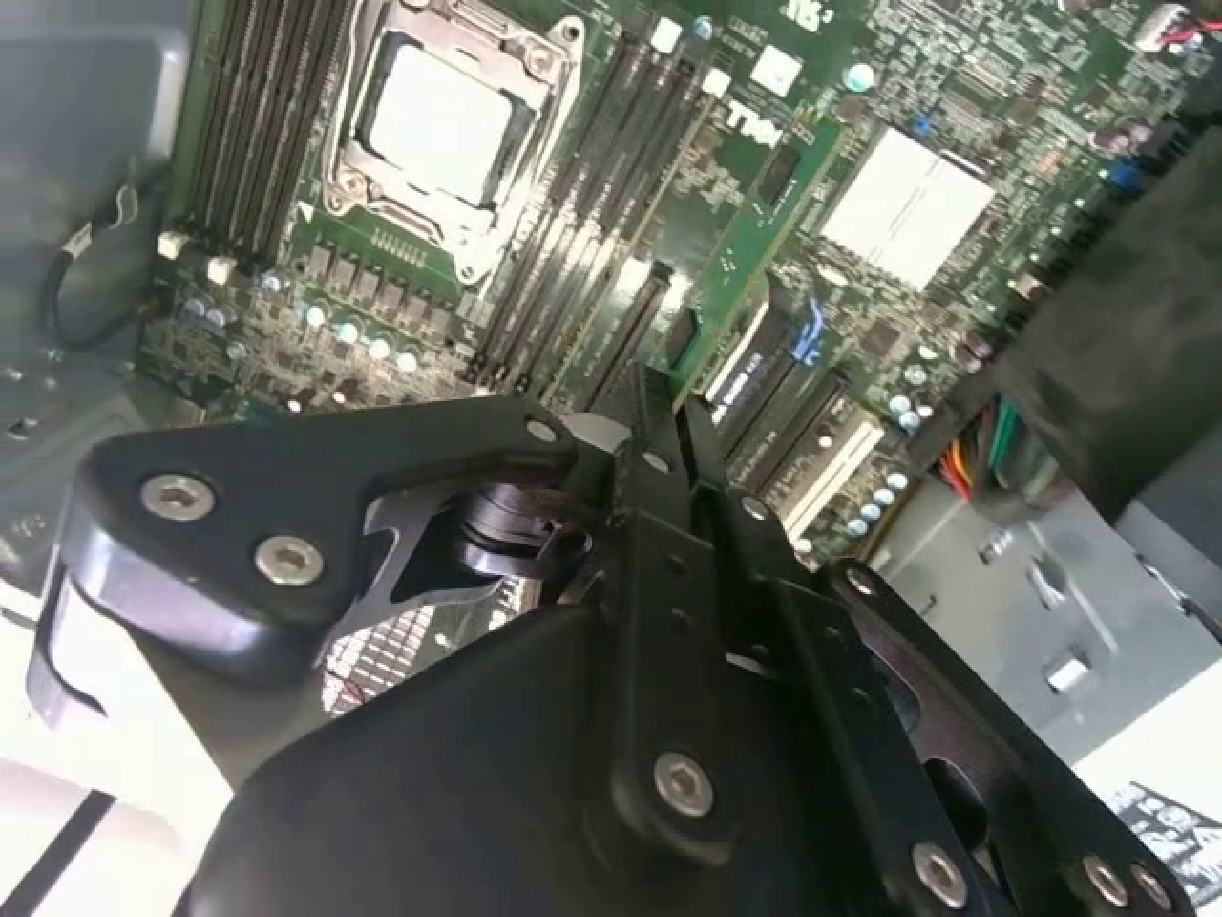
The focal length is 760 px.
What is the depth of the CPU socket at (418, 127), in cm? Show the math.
True size ≈ 7.9 cm
Endpoints: (336, 110), (551, 156)
Apparent size = √((551 − 336)² + (156 − 110)²) = 220 px
Distance from the camera = focal length × true size / apparent size = 760 × 7.9 / 220 = 27.3 cm
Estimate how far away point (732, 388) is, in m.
0.236
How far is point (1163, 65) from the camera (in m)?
0.240
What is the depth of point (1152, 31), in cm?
23.5
